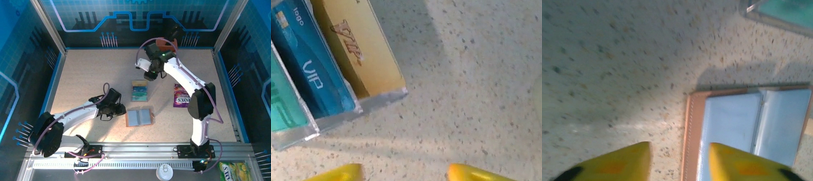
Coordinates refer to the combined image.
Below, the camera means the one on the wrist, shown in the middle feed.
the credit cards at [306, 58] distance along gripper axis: 11.2 cm
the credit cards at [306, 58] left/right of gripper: left
